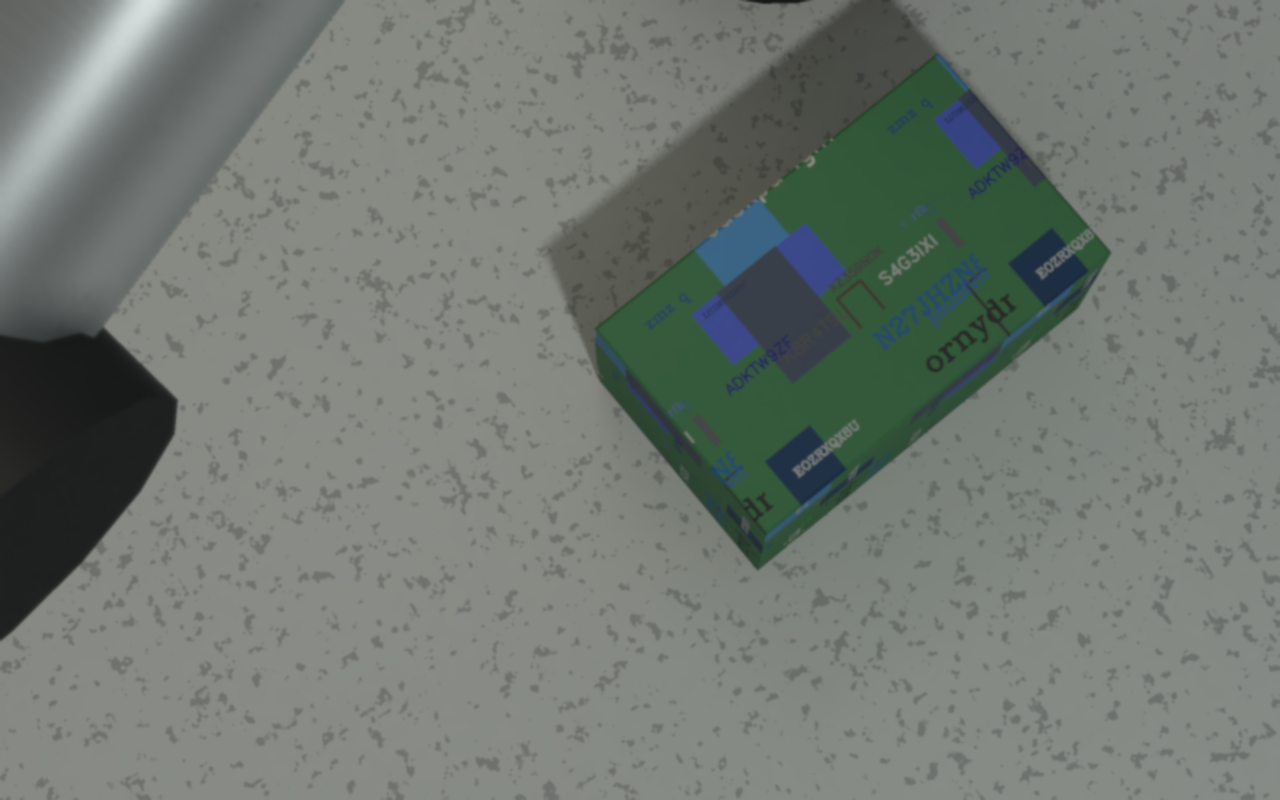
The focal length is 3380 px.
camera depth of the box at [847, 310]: 88.2 cm
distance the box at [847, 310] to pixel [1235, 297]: 13.7 cm
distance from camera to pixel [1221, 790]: 93.2 cm
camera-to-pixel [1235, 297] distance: 95.7 cm
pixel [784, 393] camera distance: 87.8 cm
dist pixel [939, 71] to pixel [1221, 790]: 21.4 cm
